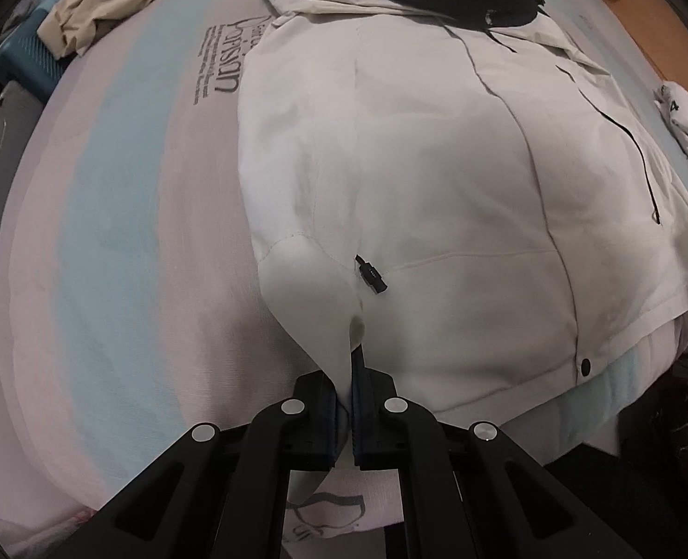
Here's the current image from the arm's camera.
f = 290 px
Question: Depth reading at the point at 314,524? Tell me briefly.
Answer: Approximately 15.0 cm.

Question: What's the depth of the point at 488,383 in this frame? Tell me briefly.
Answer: The point at 488,383 sits about 16.3 cm away.

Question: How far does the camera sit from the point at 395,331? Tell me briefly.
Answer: 16.8 cm or so.

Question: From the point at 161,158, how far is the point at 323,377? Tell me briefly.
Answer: Around 25.5 cm, point to point.

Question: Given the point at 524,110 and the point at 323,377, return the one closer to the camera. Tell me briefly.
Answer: The point at 323,377, by the look of it.

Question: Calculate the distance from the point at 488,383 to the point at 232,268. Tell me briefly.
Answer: That's roughly 19.3 cm.

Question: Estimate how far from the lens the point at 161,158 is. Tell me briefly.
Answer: Looks like 21.4 cm.

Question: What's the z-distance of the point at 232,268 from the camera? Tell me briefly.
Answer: 19.2 cm from the camera.

